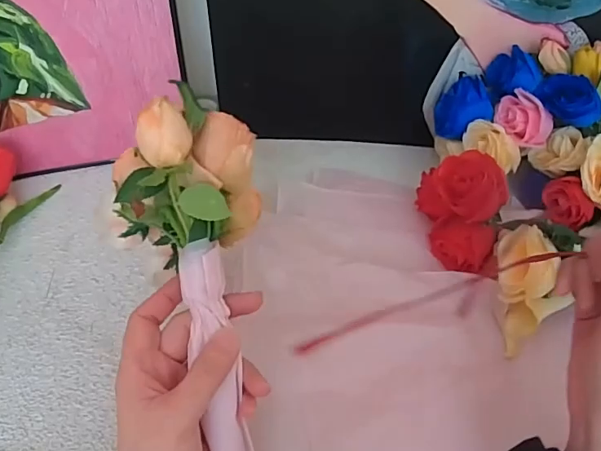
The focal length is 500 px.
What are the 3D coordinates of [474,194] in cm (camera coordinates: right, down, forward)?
(14.3, -3.0, 39.7)

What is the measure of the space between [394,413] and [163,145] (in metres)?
0.24

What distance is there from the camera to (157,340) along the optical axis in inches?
11.26

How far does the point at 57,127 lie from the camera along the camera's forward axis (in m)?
0.48

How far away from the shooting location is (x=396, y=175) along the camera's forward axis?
1.730 ft

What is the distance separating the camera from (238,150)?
28.3cm

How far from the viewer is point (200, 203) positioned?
0.27 meters

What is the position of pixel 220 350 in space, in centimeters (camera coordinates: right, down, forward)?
(-4.5, 6.9, 27.0)

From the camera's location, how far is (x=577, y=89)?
39.9 cm

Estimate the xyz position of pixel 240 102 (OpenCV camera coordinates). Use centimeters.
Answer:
(-5.7, -12.6, 49.7)

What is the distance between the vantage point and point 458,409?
1.151 ft

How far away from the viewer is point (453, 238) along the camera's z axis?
422 mm

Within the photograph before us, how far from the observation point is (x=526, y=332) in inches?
14.82
